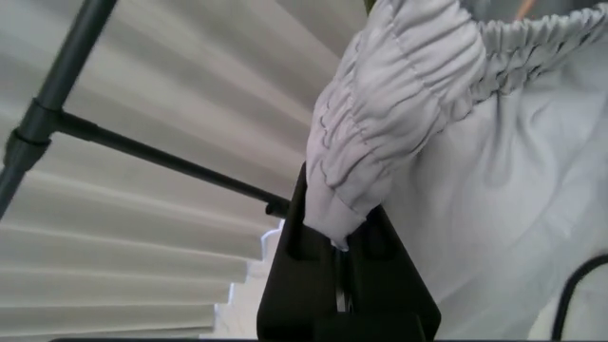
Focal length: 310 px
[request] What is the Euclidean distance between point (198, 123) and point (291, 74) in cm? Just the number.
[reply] 39.2
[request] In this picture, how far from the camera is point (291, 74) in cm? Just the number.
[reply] 116.7
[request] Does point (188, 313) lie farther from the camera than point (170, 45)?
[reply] yes
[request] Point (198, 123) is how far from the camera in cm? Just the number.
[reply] 111.5
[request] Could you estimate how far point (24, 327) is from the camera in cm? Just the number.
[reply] 119.2
